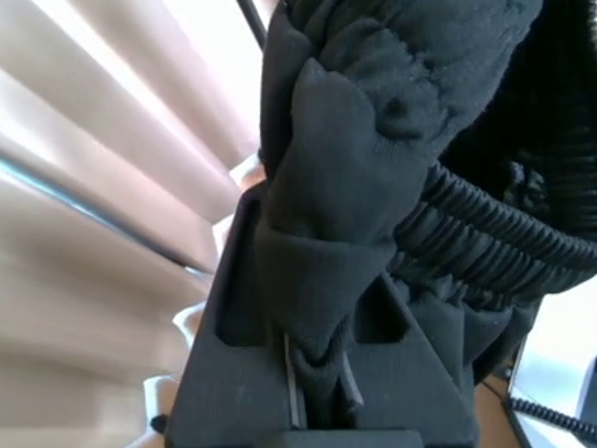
Prompt: What's the z-distance of the spot at pixel x=38, y=73 from the camera?
[A] 497 mm
[B] 699 mm
Response: [B] 699 mm

Prompt: Distance of the spot at pixel x=531, y=93 from the lens?
[A] 219 mm
[B] 434 mm
Response: [A] 219 mm

Prompt: Distance of the spot at pixel x=587, y=409 from the lens?
[A] 1793 mm
[B] 834 mm
Response: [B] 834 mm

Prompt: Of the two, the spot at pixel x=224, y=197 and the spot at pixel x=62, y=383, which one is farther back?
[A] the spot at pixel x=62, y=383
[B] the spot at pixel x=224, y=197
Response: [B] the spot at pixel x=224, y=197

